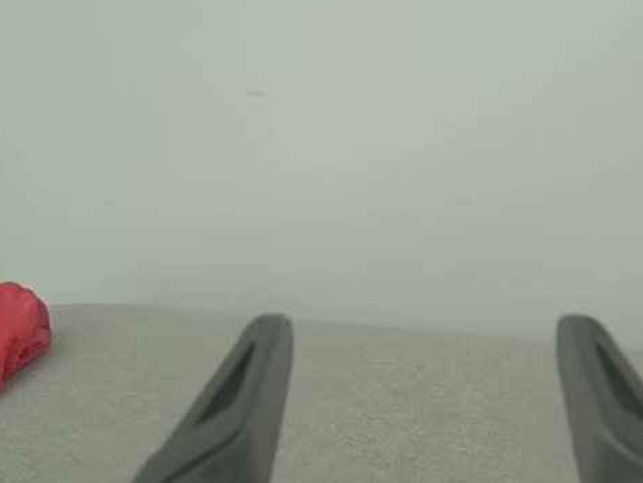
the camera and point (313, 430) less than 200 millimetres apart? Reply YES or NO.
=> NO.
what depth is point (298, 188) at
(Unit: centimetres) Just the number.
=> 73.8
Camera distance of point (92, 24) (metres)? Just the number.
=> 0.812
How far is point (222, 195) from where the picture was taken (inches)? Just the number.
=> 31.5
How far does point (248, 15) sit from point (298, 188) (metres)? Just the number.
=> 0.177
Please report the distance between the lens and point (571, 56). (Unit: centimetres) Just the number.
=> 54.3
